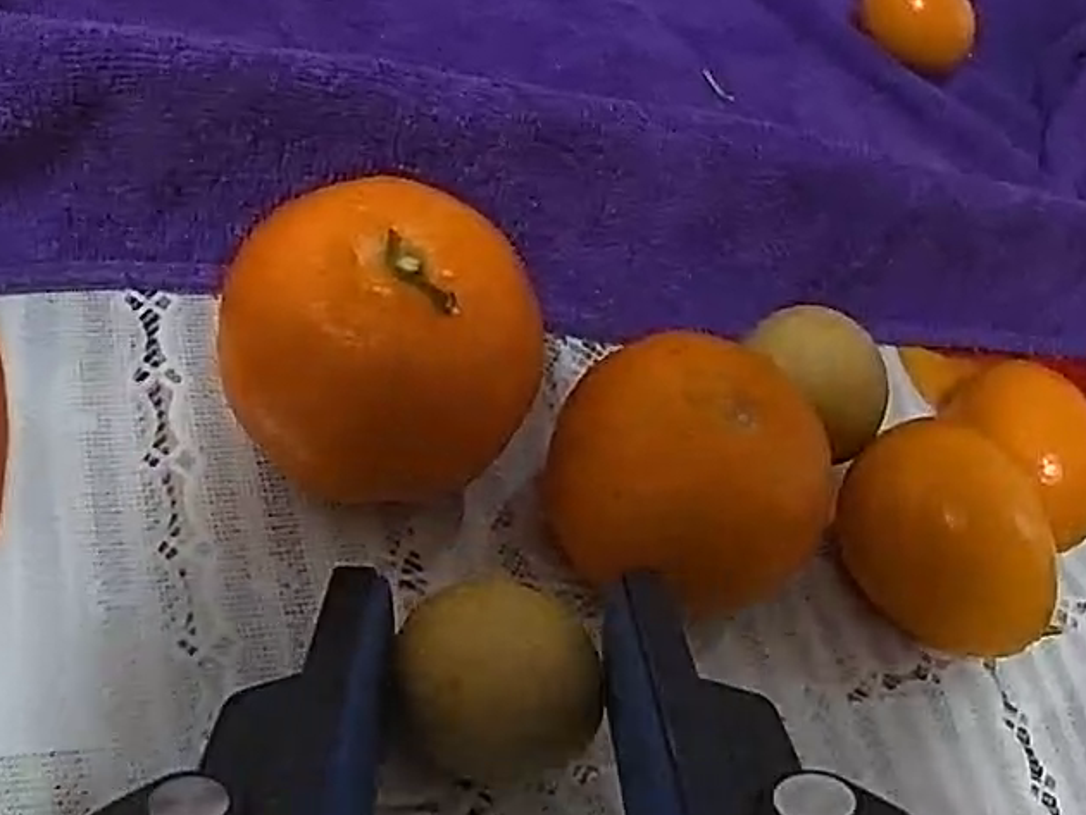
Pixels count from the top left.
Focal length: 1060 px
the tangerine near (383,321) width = 40 mm
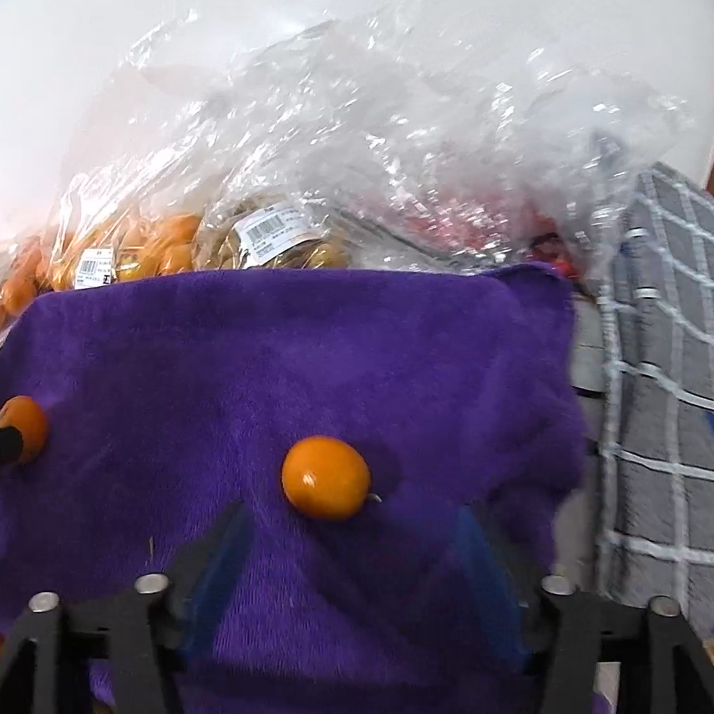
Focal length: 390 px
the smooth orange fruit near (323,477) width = 34 mm
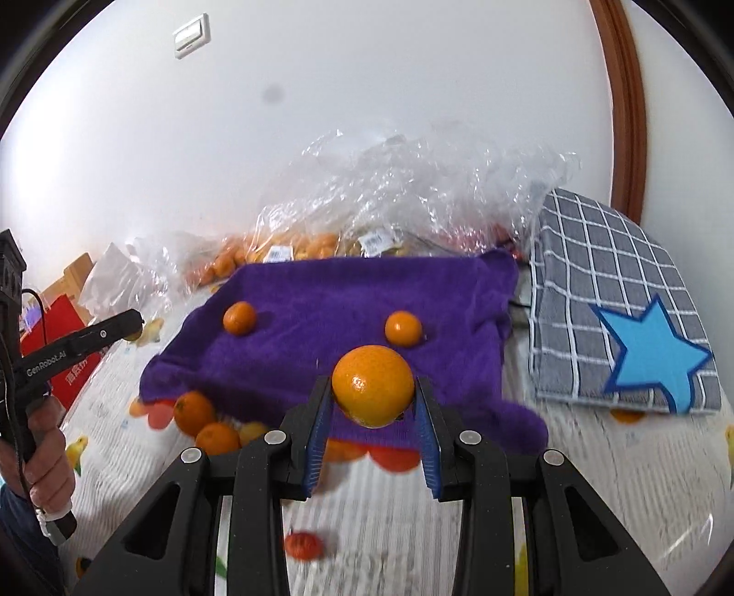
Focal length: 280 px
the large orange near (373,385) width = 33 mm
